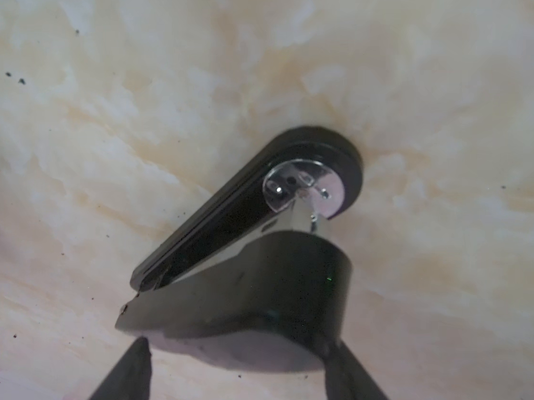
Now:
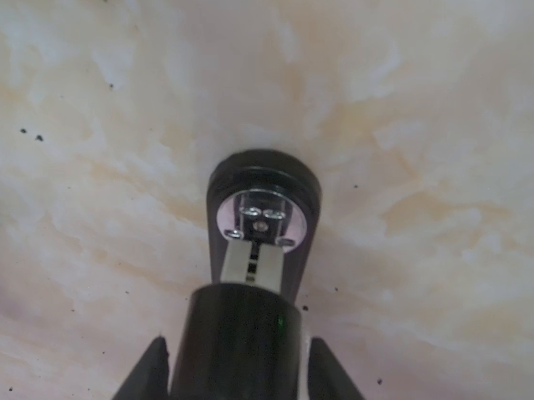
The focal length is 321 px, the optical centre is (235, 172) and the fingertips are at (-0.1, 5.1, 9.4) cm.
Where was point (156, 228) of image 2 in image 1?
[127, 171]
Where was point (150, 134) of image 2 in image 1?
[114, 78]
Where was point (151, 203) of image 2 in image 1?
[120, 146]
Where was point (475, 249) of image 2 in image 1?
[404, 195]
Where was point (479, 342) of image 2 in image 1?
[421, 293]
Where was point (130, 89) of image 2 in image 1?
[93, 35]
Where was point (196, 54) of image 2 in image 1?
[145, 2]
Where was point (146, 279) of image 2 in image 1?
[122, 222]
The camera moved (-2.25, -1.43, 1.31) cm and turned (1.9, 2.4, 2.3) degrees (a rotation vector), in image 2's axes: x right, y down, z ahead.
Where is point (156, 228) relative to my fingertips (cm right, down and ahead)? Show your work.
Same point in image 1: (127, 171)
Lens distortion: small
With the camera's turn undone = (127, 171) rotated by (-1.9, -2.4, -2.3) degrees = (112, 186)
Shift in x = 112 - 156 = -44 px
Pixels from centre = 112 - 235 = -123 px
Depth = (focal length * move right - pixels from centre * move ahead) / shift = (321 * (-2.25) - (-123) * 1.31) / (-44) = (-722.25 - (-161.13)) / (-44) = -561.12 / (-44) = 12.8 cm
Right of the camera = (x - centre x) * depth / focal length = (156 - 235) * 12.8 / 321 = -3.2 cm
Down from the camera = (y - centre y) * depth / focal length = (228 - 172) * 12.8 / 321 = 2.2 cm
Offset = (right, down, depth) - fingertips = (-3.2, 2.2, 12.8) - (-0.1, 5.1, 9.4) = (-3.1, -2.9, 3.4) cm
Between the fingers? no
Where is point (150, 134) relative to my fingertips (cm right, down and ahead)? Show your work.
Same point in image 1: (114, 78)
Lens distortion: small
With the camera's turn undone = (114, 78) rotated by (-1.9, -2.4, -2.3) degrees = (96, 93)
Shift in x = 96 - 150 = -54 px
Pixels from centre = 96 - 235 = -139 px
Depth = (focal length * move right - pixels from centre * move ahead) / shift = (321 * (-2.25) - (-139) * 1.31) / (-54) = (-722.25 - (-182.09)) / (-54) = -540.16 / (-54) = 10.0 cm
Right of the camera = (x - centre x) * depth / focal length = (150 - 235) * 10.0 / 321 = -2.6 cm
Down from the camera = (y - centre y) * depth / focal length = (134 - 172) * 10.0 / 321 = -1.2 cm
Offset = (right, down, depth) - fingertips = (-2.6, -1.2, 10.0) - (-0.1, 5.1, 9.4) = (-2.5, -6.3, 0.6) cm
Between the fingers? no
